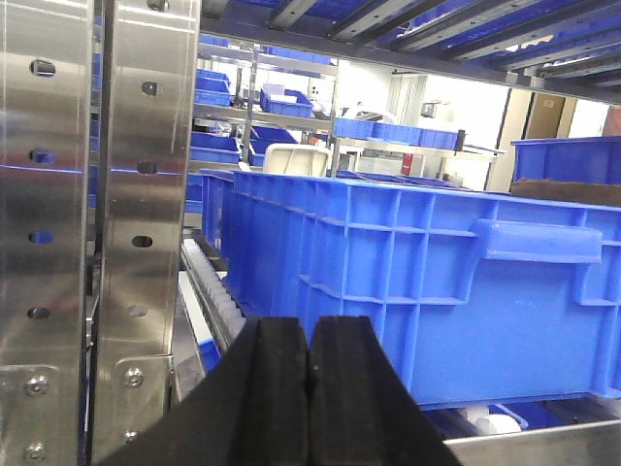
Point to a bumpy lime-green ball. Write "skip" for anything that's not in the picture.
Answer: skip
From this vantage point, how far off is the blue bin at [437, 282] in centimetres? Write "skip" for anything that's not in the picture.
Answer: The camera sees the blue bin at [437, 282] at a depth of 34.7 centimeters.
